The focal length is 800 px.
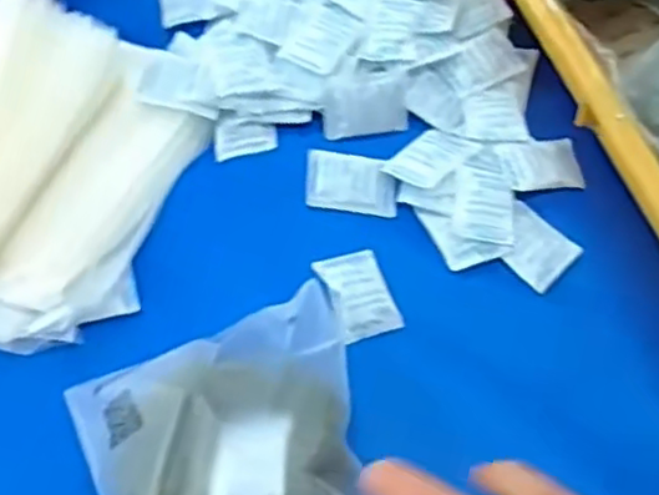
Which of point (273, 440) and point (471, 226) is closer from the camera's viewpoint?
point (273, 440)

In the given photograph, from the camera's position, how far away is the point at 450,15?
466mm

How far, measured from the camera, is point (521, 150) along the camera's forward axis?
431mm

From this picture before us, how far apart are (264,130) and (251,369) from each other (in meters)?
0.15

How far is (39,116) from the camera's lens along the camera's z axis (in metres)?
0.42

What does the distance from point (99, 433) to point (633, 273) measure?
26.8 cm

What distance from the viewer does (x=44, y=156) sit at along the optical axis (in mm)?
421

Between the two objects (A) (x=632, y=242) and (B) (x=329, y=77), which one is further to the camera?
(B) (x=329, y=77)

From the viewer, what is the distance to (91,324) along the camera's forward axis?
40.0 centimetres

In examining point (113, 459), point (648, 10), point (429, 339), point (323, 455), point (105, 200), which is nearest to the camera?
point (323, 455)

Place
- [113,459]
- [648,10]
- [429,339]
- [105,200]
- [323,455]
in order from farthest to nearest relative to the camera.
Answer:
[648,10] → [105,200] → [429,339] → [113,459] → [323,455]

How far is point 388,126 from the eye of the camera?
445mm

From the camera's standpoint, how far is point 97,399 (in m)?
0.36

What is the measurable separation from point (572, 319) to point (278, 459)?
0.540 feet

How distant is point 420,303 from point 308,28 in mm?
173

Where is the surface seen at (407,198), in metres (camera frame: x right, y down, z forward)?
(0.042, -0.025, 0.422)

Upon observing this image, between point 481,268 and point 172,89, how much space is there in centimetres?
19.8

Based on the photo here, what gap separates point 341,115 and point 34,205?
165 mm

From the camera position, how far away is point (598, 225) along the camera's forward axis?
0.41m

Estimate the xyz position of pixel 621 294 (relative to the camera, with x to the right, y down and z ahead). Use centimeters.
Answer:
(14.7, 2.4, 39.0)

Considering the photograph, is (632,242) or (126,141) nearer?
(632,242)

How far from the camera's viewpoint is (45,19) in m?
0.43

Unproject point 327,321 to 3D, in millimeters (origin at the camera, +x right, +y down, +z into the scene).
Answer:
(-1, 35, 368)
